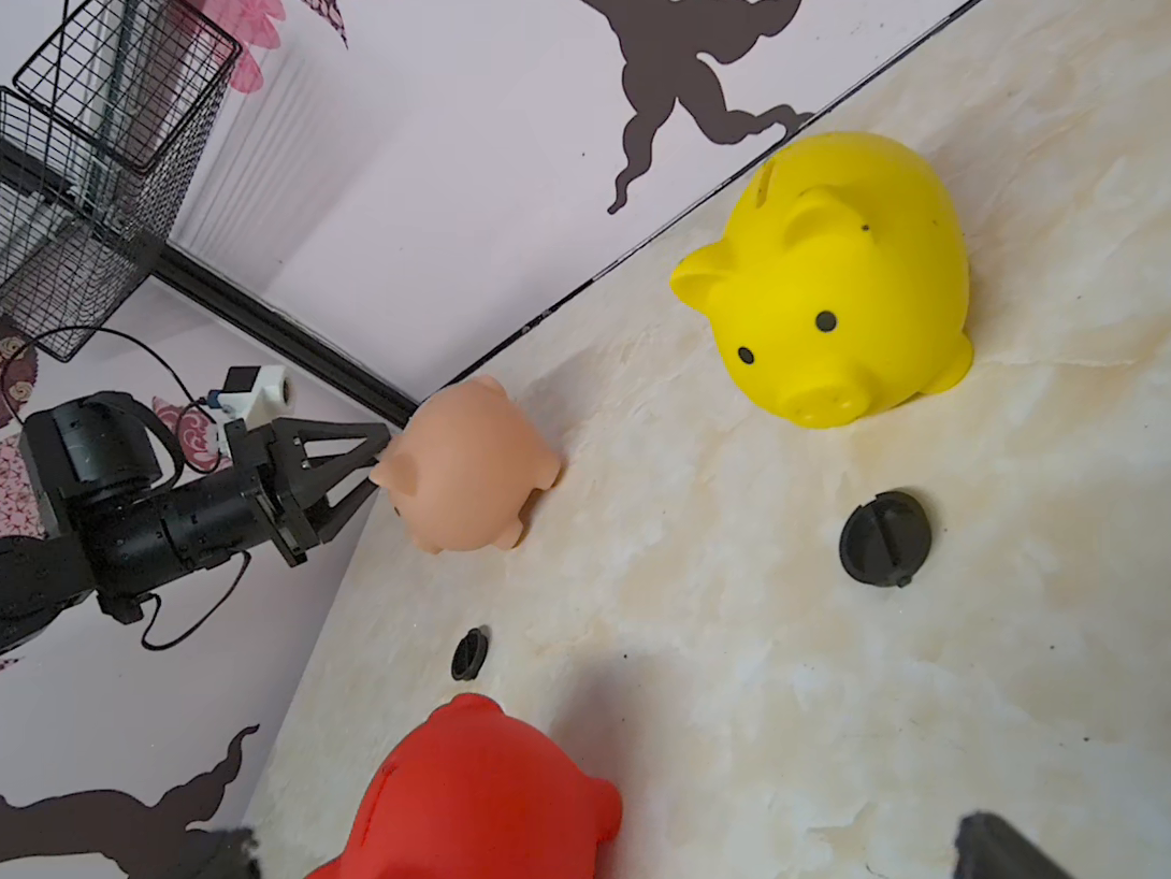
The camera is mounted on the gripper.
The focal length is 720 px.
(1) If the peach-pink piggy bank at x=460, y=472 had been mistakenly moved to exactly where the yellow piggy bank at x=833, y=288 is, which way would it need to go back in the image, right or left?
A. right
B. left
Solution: B
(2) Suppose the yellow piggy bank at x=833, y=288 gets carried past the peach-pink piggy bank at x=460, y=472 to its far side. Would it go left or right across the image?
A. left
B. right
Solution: A
